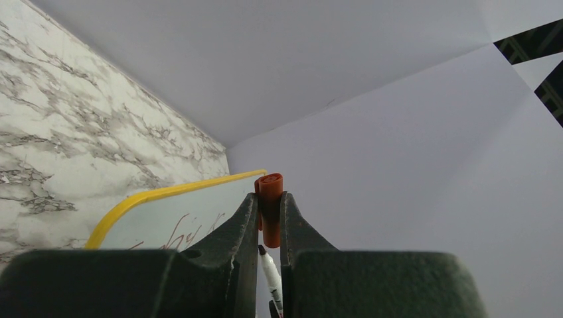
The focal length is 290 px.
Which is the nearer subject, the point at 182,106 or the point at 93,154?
the point at 93,154

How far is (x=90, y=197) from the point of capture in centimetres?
43.5

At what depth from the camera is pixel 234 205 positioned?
0.43 meters

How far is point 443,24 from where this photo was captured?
0.76m

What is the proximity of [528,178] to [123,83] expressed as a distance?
1004 millimetres

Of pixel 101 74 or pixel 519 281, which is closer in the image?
pixel 101 74

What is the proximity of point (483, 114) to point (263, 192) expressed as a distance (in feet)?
2.97

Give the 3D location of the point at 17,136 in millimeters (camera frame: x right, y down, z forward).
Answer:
(-342, -34, 365)

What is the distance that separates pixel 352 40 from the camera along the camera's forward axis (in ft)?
2.39

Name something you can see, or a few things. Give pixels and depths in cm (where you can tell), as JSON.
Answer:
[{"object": "marker", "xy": [269, 272]}, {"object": "cap", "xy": [269, 210], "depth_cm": 14.4}]

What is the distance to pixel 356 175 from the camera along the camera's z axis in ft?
2.91

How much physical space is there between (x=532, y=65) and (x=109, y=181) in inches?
49.63

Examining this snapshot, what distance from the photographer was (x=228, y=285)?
6.4cm

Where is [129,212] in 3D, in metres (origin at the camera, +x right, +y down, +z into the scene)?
(-0.097, 0.031, 0.180)

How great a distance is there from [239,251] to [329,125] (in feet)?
3.00

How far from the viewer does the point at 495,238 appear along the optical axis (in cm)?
71.6

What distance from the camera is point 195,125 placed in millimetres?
871

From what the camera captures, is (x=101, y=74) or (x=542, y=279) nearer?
(x=101, y=74)
